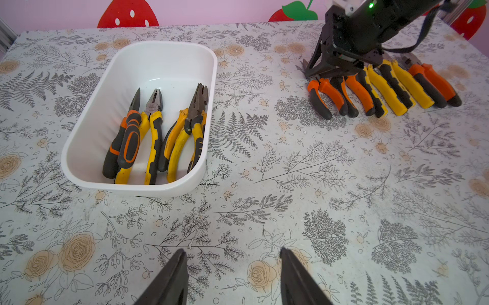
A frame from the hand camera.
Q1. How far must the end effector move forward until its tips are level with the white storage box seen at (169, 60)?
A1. 275 millimetres

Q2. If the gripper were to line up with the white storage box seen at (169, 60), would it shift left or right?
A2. left

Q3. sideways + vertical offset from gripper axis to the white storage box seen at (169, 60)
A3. 120 millimetres left, then 96 millimetres up

